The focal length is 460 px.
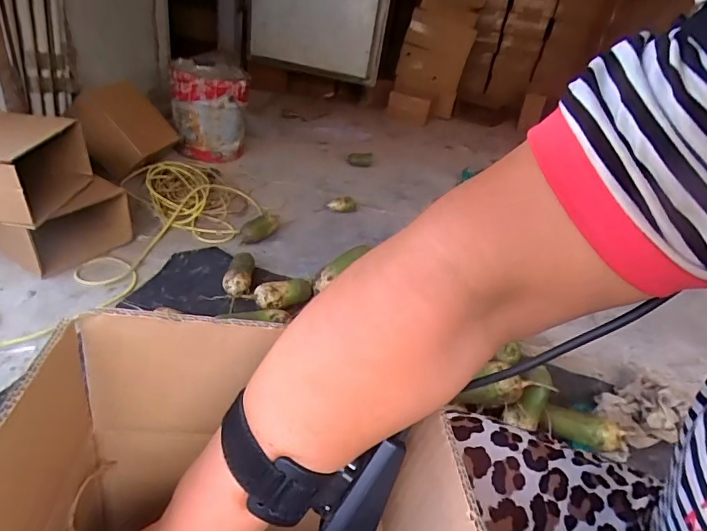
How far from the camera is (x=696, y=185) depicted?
166mm

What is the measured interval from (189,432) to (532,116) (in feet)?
7.561

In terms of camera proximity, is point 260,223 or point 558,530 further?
point 260,223

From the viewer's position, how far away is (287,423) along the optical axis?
0.743 feet

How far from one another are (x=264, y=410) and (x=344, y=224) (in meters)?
1.159

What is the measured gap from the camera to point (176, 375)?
0.303 meters

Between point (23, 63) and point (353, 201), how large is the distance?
0.927 metres

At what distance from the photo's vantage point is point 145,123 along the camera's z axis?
1.419 m

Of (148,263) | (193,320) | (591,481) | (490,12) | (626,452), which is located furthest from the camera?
(490,12)

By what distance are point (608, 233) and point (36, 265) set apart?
1.225 metres

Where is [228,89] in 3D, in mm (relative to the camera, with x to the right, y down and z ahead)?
(-386, -543, 1424)

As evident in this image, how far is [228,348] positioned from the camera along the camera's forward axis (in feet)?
0.963

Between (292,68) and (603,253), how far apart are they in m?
1.910

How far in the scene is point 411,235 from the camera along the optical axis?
23.4 cm

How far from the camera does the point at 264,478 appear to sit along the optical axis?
0.754 ft

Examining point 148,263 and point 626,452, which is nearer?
point 626,452

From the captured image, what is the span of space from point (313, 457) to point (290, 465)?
1.2 cm

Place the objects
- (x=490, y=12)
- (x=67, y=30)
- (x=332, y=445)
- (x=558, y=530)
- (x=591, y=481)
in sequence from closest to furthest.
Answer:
(x=332, y=445), (x=558, y=530), (x=591, y=481), (x=67, y=30), (x=490, y=12)

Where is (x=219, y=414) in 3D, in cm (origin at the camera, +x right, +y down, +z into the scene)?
(-9.6, 10.6, 32.9)

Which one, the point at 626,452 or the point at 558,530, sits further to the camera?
the point at 626,452

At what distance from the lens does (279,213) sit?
140.8 cm

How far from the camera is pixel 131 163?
54.65 inches

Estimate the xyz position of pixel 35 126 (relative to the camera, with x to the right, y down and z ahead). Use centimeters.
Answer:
(-67.1, -29.3, 97.2)
